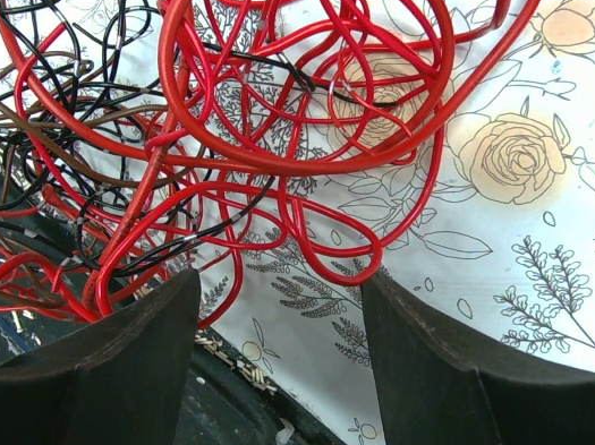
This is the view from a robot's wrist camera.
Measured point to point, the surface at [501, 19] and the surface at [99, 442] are 6 inches apart.
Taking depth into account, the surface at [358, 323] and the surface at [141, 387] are 3 inches apart.
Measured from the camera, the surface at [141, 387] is 3 inches away.
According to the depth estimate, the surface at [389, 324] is 5 inches from the camera.
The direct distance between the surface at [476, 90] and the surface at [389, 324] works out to 3 inches.
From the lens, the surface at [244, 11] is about 6 inches away.
